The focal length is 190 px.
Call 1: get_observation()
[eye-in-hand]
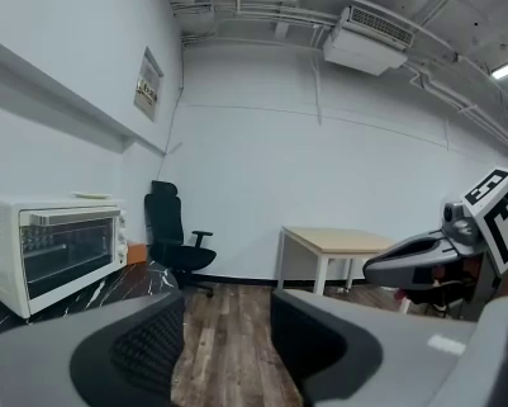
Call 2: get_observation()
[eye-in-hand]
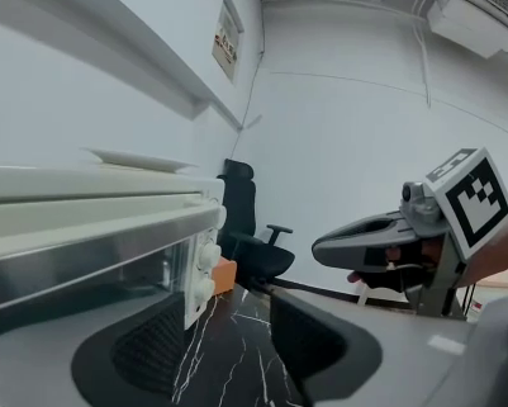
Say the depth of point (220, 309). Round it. 0.4 m, roughly.
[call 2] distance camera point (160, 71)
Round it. 0.7 m, roughly.
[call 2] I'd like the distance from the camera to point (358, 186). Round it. Its depth is about 1.7 m.
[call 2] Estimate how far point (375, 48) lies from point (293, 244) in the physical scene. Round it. Straight line: 2.2 m.
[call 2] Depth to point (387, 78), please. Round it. About 1.5 m.
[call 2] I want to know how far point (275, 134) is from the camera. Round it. About 1.7 m.
